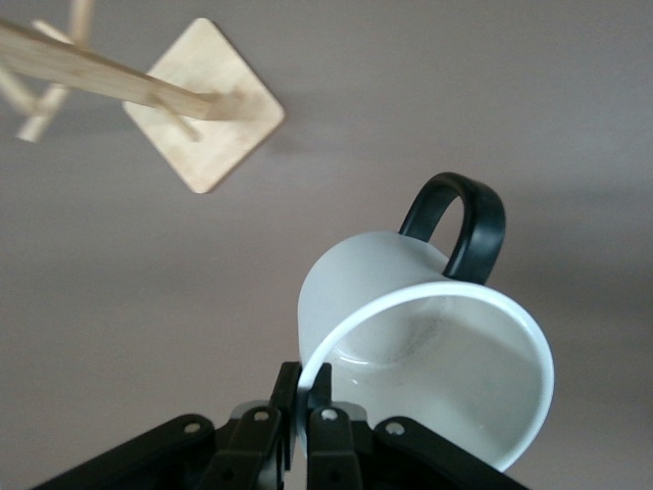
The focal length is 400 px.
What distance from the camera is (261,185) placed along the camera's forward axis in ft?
1.70

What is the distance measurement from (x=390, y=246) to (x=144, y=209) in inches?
18.78

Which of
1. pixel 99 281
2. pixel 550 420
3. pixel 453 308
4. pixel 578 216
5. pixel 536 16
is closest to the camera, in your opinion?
pixel 453 308

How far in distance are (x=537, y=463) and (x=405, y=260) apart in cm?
54.4

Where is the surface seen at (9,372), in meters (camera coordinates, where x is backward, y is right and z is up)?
(-0.641, -0.523, -0.200)

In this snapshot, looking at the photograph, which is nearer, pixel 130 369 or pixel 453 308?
pixel 453 308

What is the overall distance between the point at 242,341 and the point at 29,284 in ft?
1.14

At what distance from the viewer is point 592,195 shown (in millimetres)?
461

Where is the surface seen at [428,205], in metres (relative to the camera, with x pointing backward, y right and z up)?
(-0.178, 0.044, 0.020)

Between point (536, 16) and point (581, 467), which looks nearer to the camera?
point (536, 16)

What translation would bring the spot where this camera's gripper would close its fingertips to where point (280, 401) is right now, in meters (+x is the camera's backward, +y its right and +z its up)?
(0.034, -0.006, 0.012)

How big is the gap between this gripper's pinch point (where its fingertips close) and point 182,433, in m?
0.07

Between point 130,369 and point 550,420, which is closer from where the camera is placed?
point 550,420

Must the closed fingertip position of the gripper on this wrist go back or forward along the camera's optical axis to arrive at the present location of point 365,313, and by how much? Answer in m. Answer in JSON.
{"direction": "back", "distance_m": 0.036}

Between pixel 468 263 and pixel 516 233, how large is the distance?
39.3 centimetres

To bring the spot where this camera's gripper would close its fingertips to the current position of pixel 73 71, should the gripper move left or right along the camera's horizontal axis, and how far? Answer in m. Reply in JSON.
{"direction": "left", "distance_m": 0.175}

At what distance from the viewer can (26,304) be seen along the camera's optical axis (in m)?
0.61

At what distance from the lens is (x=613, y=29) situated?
425mm

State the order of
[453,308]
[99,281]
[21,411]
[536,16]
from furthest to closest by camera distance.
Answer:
1. [21,411]
2. [99,281]
3. [536,16]
4. [453,308]

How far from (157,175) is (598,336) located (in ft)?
2.00

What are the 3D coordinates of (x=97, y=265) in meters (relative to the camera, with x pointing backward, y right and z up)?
(-0.578, -0.342, -0.024)

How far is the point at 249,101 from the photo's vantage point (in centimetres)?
48.8

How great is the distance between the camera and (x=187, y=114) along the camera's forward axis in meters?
0.46

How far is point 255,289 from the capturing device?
0.55 m

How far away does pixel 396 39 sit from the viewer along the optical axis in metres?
0.46

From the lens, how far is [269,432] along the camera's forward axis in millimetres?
113

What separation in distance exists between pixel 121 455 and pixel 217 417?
55.0 centimetres
